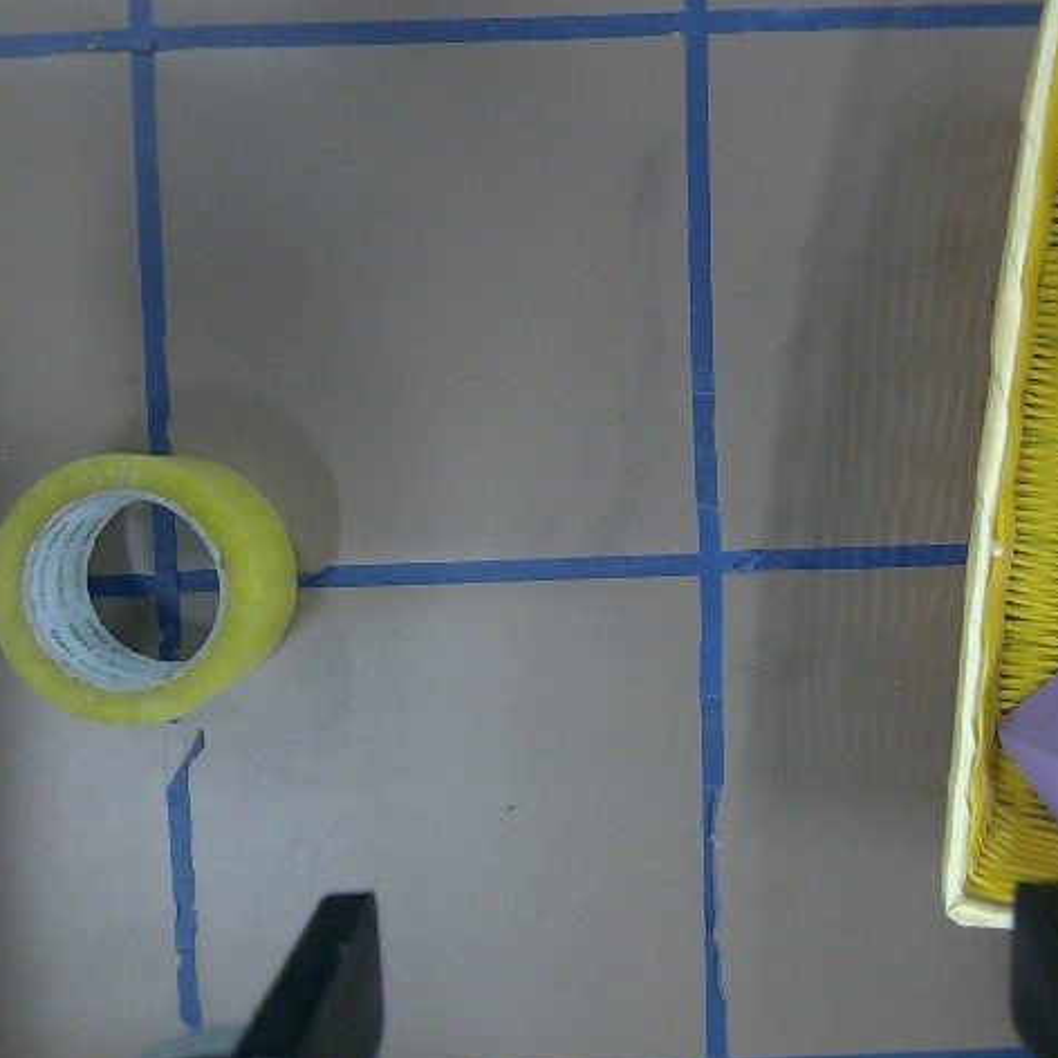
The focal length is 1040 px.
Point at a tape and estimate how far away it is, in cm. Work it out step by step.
Location: (57, 644)
Endpoints: (141, 456), (141, 722)
Apparent size = 722 - 456 = 266 px
Physical size: about 10.9 cm
Distance = focal length * physical size / apparent size = 1040 * 10.9 / 266 = 42.6 cm
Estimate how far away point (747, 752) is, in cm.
47.5
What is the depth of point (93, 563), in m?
0.47
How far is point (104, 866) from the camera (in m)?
0.48
